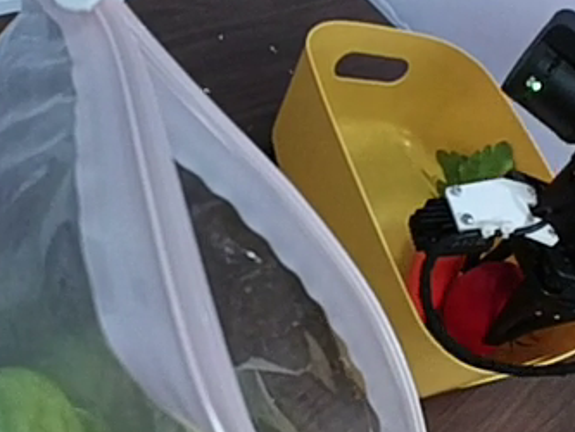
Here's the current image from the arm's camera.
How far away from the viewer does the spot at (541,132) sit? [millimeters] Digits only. 672
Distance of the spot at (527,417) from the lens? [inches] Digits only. 18.2
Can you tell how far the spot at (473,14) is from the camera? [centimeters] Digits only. 69.5
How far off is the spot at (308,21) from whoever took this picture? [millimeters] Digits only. 661
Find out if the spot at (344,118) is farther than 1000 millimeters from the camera no
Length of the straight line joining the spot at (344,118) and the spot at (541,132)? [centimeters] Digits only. 28.4
